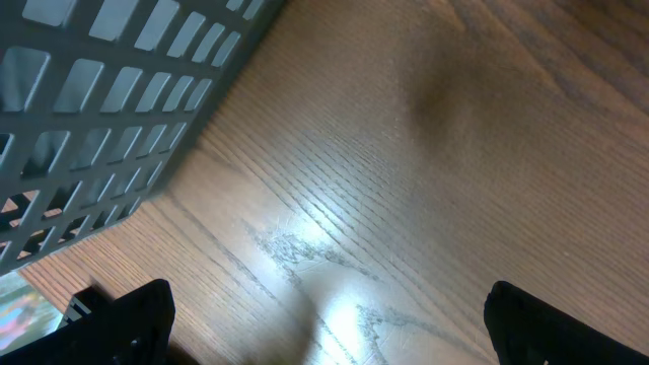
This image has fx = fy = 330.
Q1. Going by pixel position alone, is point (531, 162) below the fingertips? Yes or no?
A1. no

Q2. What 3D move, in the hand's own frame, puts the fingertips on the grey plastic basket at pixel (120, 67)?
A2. left 9.1 centimetres, up 5.5 centimetres and forward 8.2 centimetres

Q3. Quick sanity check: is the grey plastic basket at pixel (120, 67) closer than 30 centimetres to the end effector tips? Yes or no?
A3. yes

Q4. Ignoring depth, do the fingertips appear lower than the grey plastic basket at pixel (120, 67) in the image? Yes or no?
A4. yes

